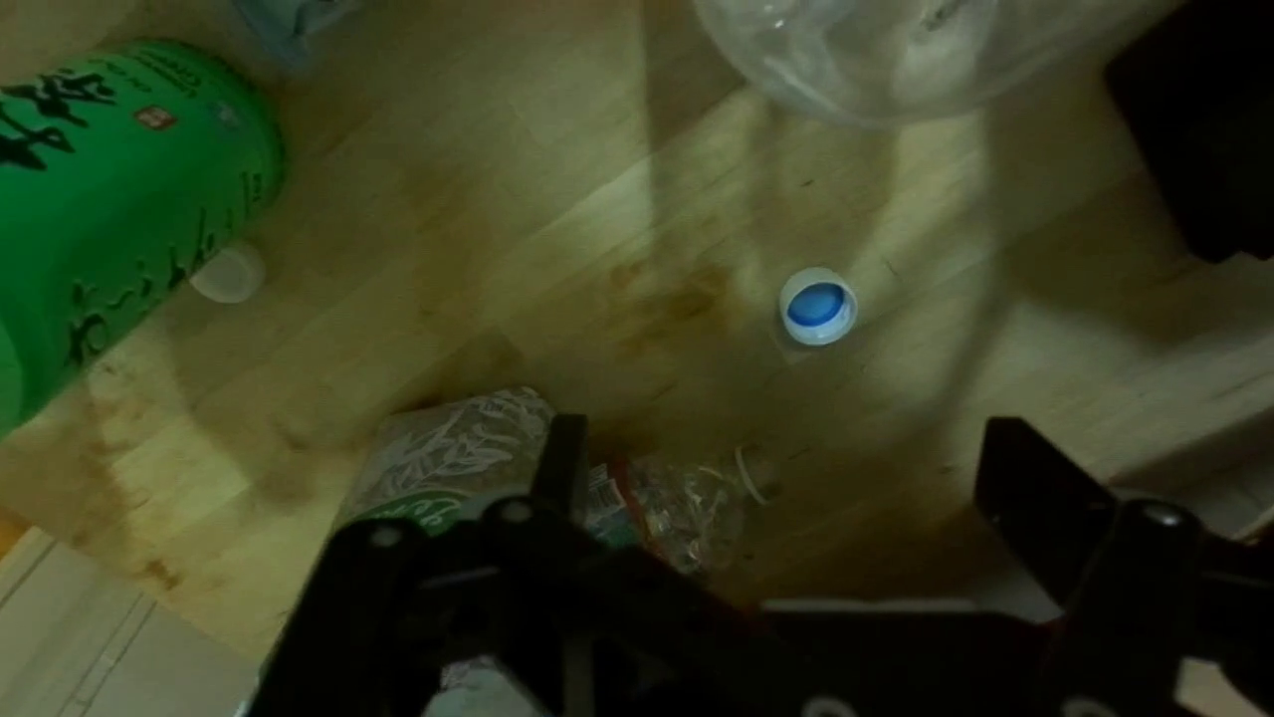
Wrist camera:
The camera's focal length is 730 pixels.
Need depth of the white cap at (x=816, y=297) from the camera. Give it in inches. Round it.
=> 12 in
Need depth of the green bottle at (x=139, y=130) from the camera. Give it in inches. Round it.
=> 8 in
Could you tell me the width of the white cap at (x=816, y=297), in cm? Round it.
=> 3 cm
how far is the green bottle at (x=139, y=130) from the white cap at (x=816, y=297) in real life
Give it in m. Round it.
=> 0.24 m
